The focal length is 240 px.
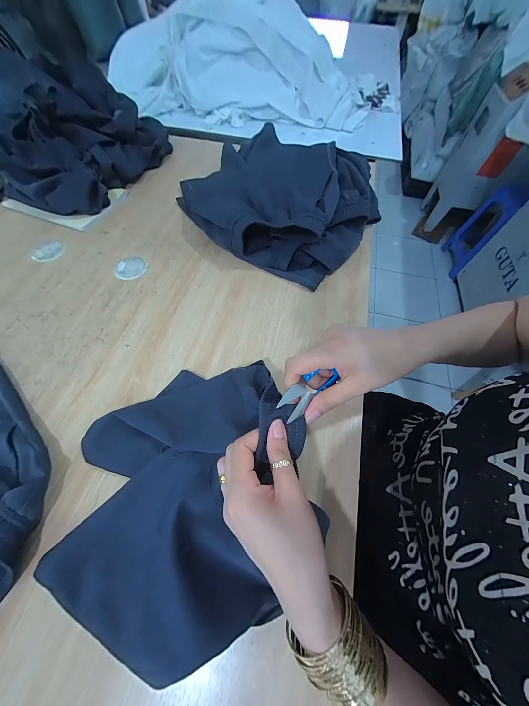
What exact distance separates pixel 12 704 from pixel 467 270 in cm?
212.6

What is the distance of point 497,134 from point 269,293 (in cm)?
188.1

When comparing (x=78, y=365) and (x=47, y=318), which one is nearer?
(x=78, y=365)

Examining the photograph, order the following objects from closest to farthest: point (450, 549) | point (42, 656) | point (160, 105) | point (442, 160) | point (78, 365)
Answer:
1. point (450, 549)
2. point (42, 656)
3. point (78, 365)
4. point (160, 105)
5. point (442, 160)

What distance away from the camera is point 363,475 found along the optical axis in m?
0.363

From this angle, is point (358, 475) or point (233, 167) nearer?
point (358, 475)

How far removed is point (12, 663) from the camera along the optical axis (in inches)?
9.50

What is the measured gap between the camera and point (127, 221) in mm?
576

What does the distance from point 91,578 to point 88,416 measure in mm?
195

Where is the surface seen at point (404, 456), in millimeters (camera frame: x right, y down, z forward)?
(194, 143, 326)

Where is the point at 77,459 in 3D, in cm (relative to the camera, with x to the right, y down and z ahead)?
(-26.1, 14.9, 33.1)

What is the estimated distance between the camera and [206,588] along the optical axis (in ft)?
0.791

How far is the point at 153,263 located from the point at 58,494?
0.429 meters

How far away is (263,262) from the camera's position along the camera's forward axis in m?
0.495

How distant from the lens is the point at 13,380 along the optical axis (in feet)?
1.230

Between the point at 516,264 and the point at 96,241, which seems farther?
the point at 516,264

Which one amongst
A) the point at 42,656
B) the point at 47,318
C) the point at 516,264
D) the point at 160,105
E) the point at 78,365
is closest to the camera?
the point at 42,656

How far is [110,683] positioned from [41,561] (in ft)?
0.465

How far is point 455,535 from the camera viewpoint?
17.5cm

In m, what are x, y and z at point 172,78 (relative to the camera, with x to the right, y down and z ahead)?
(-0.326, -0.975, 0.840)

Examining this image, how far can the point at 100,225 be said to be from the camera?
56.1 cm

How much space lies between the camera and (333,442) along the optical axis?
0.346 metres

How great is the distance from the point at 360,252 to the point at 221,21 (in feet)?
2.958
